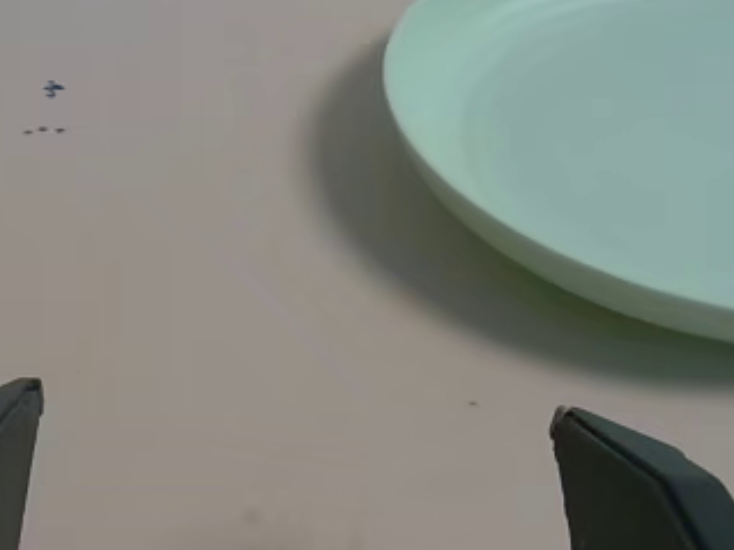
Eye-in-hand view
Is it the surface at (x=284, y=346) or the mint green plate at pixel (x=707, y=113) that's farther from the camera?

My answer is the mint green plate at pixel (x=707, y=113).

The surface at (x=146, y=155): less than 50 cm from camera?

yes

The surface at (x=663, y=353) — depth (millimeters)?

It's roughly 223 mm from the lens.

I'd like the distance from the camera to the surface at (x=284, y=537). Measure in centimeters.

18.8 cm, roughly.

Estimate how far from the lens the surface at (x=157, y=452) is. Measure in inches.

I'd say 8.1 in.

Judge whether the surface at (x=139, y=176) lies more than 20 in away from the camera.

no

